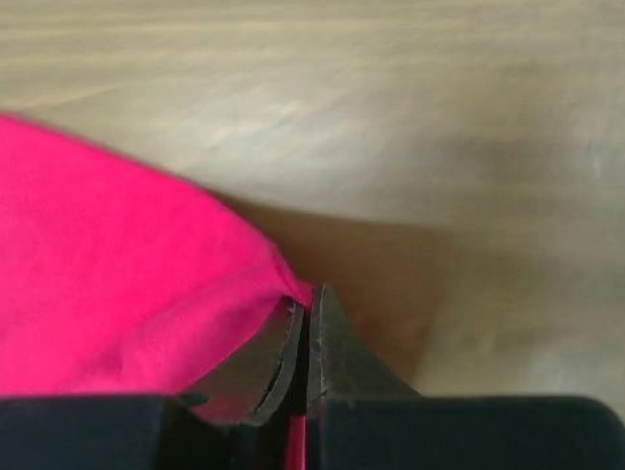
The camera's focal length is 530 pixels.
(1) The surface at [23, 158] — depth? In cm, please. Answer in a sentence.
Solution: The surface at [23, 158] lies at roughly 26.2 centimetres from the camera.
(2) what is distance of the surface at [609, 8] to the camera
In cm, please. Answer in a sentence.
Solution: In camera coordinates, the surface at [609, 8] has a depth of 16.5 centimetres.
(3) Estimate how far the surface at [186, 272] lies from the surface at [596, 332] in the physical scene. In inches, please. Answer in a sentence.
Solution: Taking depth into account, the surface at [596, 332] and the surface at [186, 272] are 6.5 inches apart.
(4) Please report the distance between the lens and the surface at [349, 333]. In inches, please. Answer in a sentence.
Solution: The distance between the lens and the surface at [349, 333] is 4.2 inches.
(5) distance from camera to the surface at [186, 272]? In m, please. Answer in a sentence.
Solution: The distance between the lens and the surface at [186, 272] is 0.232 metres.
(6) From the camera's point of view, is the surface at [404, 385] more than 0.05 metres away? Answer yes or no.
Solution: Yes.
